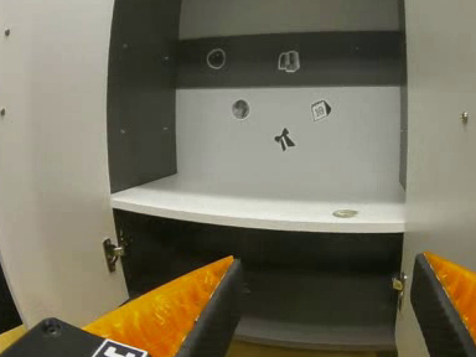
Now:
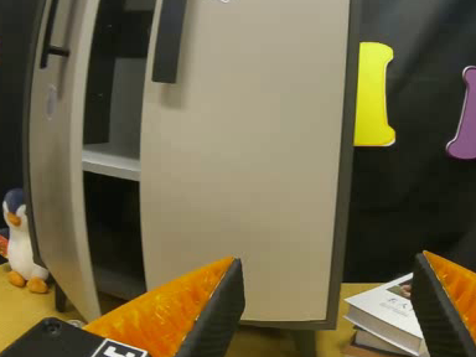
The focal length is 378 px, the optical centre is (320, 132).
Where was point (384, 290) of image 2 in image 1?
hidden
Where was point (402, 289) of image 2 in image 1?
out of view
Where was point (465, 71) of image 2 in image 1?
out of view
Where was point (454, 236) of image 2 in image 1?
out of view
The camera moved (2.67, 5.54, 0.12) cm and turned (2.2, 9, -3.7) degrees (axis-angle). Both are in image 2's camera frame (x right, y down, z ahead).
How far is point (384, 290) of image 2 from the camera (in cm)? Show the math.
Match in image 1: hidden, so can't triangulate
Depth by eye ≈ 53.8 cm
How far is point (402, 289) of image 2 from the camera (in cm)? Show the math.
Match in image 1: out of view, so can't triangulate
Depth by eye ≈ 54.4 cm
